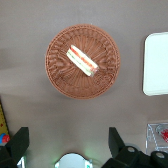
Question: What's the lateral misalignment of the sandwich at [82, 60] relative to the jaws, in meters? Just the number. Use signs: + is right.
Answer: 0.023

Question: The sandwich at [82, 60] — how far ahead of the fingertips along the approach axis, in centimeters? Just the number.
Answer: 34.3

